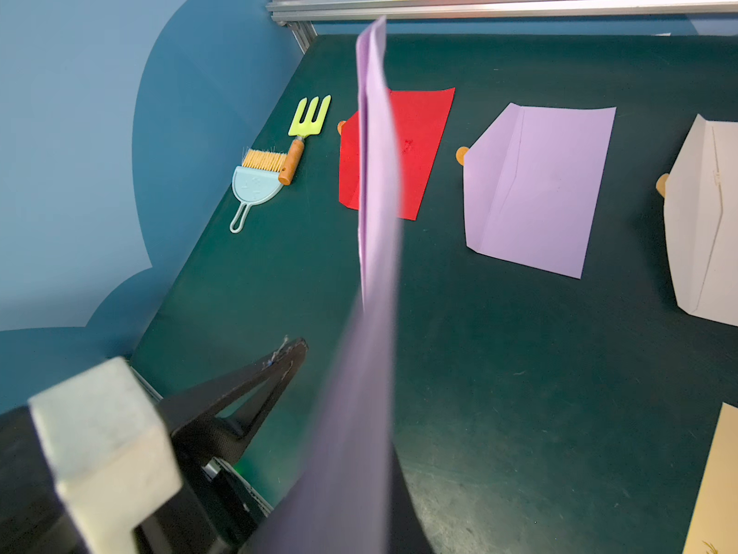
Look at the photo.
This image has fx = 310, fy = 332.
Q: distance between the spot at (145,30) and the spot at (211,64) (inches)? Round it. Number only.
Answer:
4
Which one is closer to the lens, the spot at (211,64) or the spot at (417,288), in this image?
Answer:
spot at (417,288)
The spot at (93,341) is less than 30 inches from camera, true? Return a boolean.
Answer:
True
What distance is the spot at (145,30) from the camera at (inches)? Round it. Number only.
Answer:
17
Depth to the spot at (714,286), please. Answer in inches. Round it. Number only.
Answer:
13
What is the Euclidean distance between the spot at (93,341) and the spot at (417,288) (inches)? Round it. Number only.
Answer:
21
